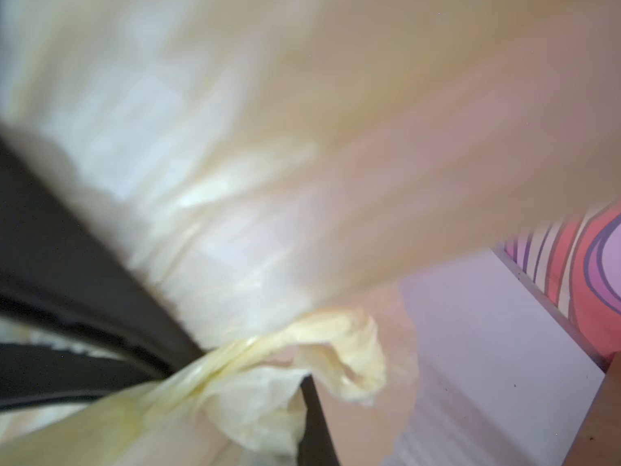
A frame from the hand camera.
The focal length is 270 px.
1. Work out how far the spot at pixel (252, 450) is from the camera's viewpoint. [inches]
3 in
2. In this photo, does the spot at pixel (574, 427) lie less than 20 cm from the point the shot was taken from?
no
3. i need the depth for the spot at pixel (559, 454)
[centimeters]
32 cm
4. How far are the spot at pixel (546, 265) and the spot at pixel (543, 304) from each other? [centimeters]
5 cm
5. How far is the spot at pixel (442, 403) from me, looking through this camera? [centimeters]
32 cm
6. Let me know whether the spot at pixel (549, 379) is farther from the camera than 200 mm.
yes
